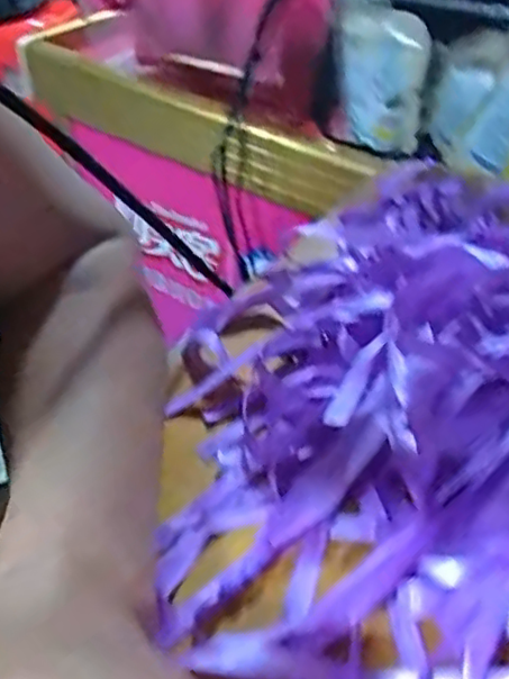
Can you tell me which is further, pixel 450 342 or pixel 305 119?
pixel 305 119

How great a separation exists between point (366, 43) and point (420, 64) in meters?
0.05

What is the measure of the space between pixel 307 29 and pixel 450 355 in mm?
428

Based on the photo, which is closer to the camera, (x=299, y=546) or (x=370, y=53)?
(x=299, y=546)

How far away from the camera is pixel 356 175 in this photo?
0.58m

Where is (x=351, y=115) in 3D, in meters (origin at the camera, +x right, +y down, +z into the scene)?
(0.084, -0.194, 0.608)

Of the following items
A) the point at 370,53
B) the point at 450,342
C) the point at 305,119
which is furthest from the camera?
the point at 305,119

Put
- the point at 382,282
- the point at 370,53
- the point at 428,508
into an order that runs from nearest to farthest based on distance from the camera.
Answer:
the point at 428,508
the point at 382,282
the point at 370,53

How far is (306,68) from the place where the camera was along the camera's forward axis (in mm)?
622

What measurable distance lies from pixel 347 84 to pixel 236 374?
0.36m

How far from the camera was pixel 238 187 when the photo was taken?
2.176 feet

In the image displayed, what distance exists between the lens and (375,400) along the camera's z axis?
0.28m

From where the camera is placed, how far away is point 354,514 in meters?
0.28

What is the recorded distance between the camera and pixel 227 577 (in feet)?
0.84

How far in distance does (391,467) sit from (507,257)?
0.12 metres

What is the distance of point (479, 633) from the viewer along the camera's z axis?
226 millimetres

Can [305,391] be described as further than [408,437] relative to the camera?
Yes

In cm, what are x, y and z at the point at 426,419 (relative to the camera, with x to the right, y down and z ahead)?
(6.9, 3.2, 27.7)

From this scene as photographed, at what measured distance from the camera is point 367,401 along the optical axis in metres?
0.29

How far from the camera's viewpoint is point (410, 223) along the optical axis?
408 mm

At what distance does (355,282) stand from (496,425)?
0.410 ft

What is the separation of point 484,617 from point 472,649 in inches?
0.43

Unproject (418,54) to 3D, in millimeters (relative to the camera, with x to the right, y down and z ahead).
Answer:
(126, -218, 538)
